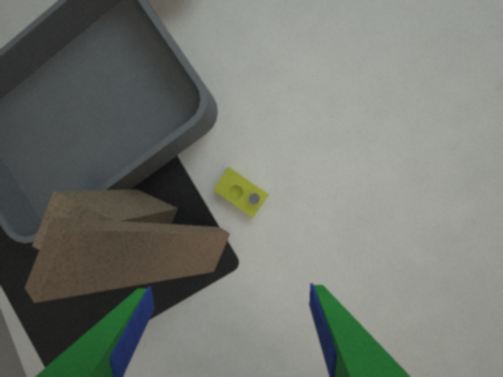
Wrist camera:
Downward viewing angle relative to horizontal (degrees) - 83 deg
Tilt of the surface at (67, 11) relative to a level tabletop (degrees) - 90 deg
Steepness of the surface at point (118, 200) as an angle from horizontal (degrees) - 90 deg
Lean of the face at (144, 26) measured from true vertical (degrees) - 90 deg
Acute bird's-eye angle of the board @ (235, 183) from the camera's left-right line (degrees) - 35 deg
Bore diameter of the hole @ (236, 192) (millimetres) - 19 millimeters
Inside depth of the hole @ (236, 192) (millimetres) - 7 millimeters
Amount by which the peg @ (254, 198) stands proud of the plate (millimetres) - 8 millimeters
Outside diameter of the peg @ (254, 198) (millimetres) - 14 millimeters
